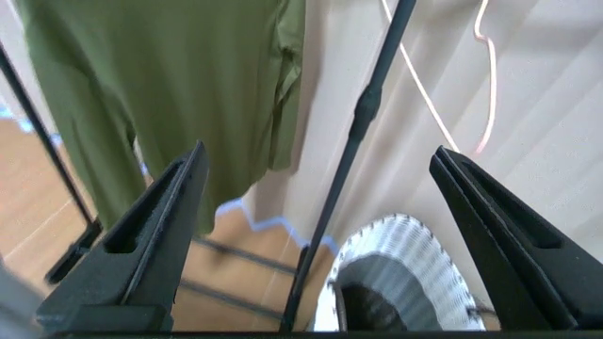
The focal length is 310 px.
How far is the spot at (329, 126) from where the picture was taken? No need to be exact. -> 762mm.
Distance of the spot at (155, 31) from the lens? No need to be exact. -> 437mm.
please estimate depth for the spot at (318, 81)
No need to be exact. -> 675mm.
Could you check which is nearer to the camera, the spot at (342, 59) or the spot at (215, 302)? -> The spot at (342, 59).
is the spot at (386, 279) more distant from the lens than the spot at (448, 304)
(yes/no) -> Yes.
